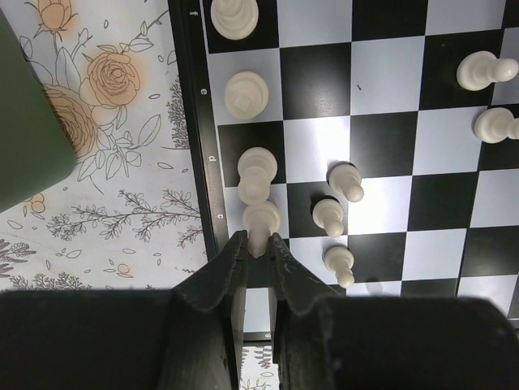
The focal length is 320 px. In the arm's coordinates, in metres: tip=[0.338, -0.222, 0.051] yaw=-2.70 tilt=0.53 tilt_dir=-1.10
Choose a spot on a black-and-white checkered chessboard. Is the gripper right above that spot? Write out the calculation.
Black-and-white checkered chessboard: at (358, 72)
Where the gripper would land: (256, 236)
Error right in the picture: about 0.044 m
Error up in the picture: about 0.074 m
Picture right, in the arm's axes = (cos(yaw), sin(yaw)) = (cos(-2.70), sin(-2.70)) = (-0.904, -0.427)
Picture up, in the arm's axes = (-sin(yaw), cos(yaw)) = (0.427, -0.904)
Move = error right * picture right + error up * picture up = 0.044 * (-0.904, -0.427) + 0.074 * (0.427, -0.904) = (-0.008, -0.086) m
Target = tip + move = (0.338, -0.222) + (-0.008, -0.086) = (0.330, -0.308) m
Length of the move = sqrt((-0.008)^2 + (-0.086)^2) = 0.086 m
Lined up (within 0.02 m)? 0.086 >= 0.02, so no
